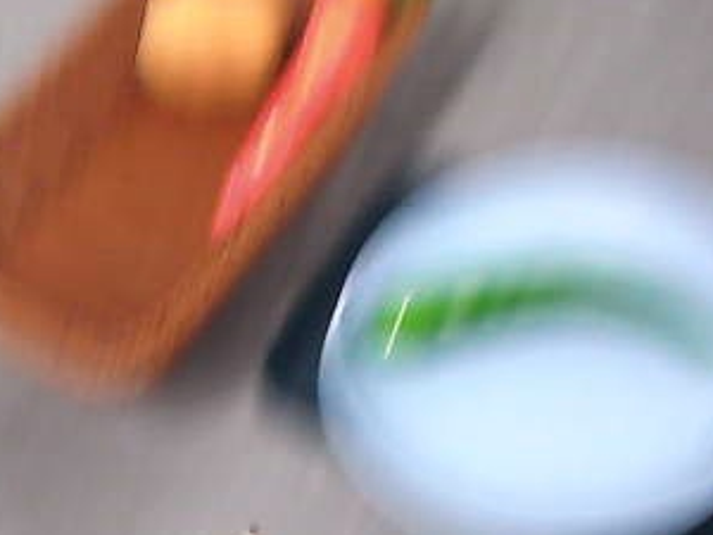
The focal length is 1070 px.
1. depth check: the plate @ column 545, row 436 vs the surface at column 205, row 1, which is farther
the surface at column 205, row 1
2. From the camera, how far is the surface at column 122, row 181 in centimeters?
about 63.5 cm
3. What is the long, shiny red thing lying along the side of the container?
Looks like a red chili pepper
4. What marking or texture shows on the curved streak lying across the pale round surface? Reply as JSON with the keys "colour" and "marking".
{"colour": "green", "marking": "thin bright glints across it, with one end fading out in a blur"}
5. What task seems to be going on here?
Probably moving vegetables between containers
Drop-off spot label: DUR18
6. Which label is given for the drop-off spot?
DUR18
